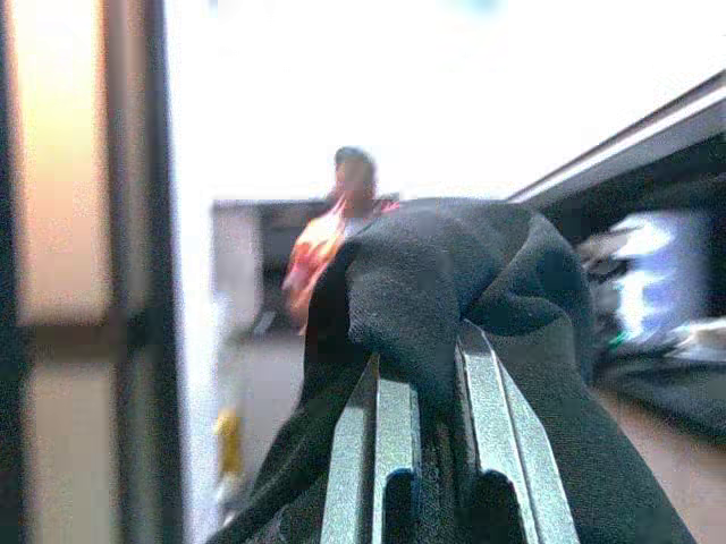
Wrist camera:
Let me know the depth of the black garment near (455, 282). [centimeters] 10.3 cm
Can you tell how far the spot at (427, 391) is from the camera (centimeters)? 7.9 cm
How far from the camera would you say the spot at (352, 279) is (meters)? 0.103 m
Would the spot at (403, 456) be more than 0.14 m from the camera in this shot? No
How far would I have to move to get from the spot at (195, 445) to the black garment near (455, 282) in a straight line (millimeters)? 1071 mm
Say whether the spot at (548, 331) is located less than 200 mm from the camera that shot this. Yes
